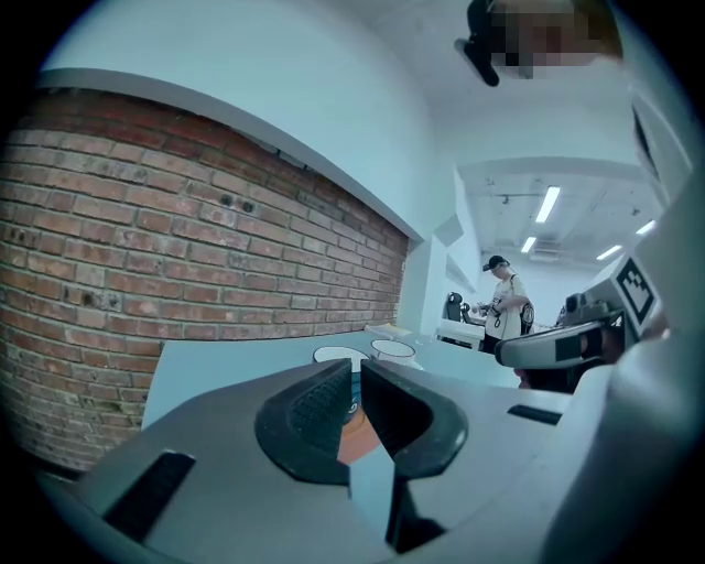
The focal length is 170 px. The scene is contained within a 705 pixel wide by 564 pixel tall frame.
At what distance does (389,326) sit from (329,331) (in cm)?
44.2

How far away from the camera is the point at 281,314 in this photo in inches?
22.58

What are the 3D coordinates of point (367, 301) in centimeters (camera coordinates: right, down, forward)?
(6.4, 11.2, 92.7)

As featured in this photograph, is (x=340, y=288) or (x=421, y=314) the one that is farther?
(x=421, y=314)

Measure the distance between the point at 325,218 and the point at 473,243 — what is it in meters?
3.570

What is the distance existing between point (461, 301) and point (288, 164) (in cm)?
272.5

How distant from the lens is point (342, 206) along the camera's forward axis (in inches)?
28.59

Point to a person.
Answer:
(506, 306)

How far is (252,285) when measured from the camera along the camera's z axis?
492 mm

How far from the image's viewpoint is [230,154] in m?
0.374

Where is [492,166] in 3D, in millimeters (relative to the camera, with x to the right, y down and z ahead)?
(1069, -895, 925)

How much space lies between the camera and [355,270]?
0.833m

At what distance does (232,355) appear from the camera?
0.377 metres

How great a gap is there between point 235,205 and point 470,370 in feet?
3.288

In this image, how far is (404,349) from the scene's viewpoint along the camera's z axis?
276 millimetres

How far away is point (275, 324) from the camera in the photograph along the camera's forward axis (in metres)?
0.560

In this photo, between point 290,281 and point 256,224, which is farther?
point 290,281

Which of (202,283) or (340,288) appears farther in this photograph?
(340,288)
